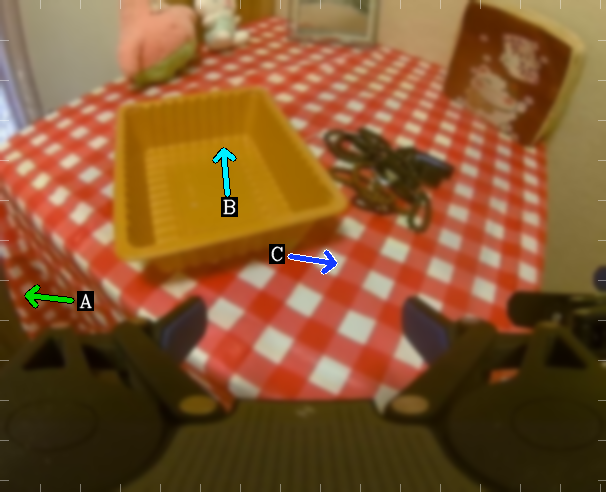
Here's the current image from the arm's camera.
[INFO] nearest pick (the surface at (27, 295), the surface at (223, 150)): the surface at (223, 150)
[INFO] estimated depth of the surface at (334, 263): 36.8 cm
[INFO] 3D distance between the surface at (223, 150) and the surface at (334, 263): 23.1 cm
